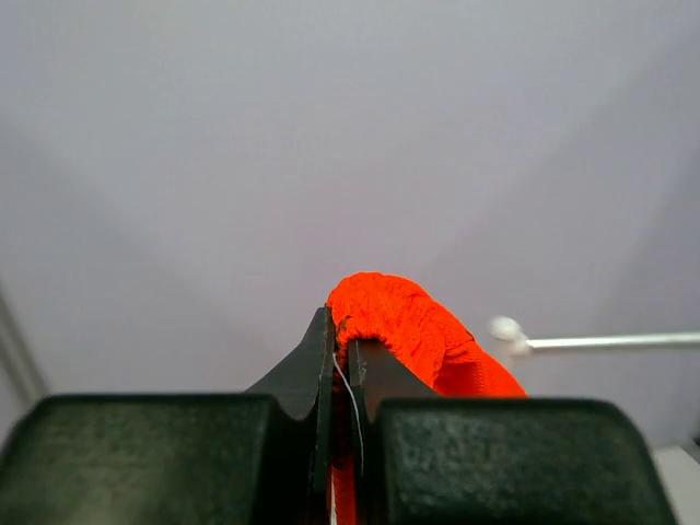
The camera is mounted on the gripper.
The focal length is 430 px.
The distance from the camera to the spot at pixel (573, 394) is 81.3 centimetres.
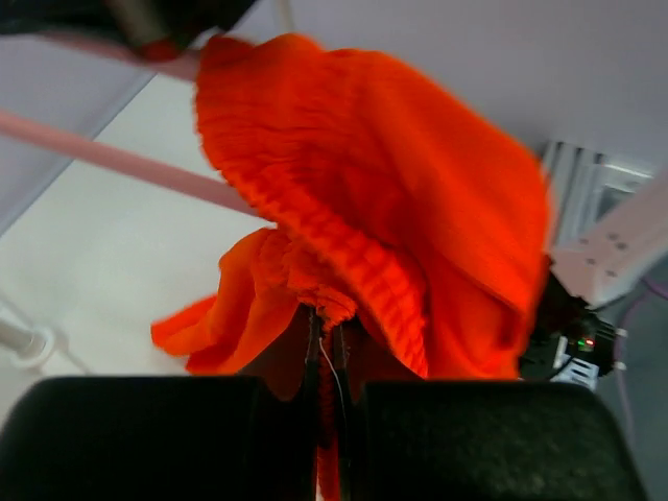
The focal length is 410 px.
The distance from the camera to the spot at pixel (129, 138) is 70.8 centimetres.
